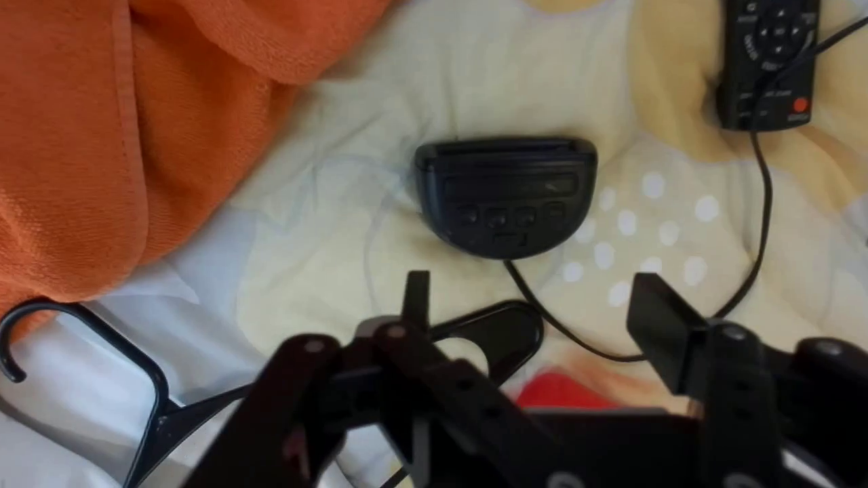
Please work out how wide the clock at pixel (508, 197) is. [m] approx. 0.09 m
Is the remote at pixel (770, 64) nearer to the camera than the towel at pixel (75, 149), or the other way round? the towel
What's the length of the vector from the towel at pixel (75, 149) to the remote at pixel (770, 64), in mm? approx. 342 mm
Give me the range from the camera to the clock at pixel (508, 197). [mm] approx. 265 mm
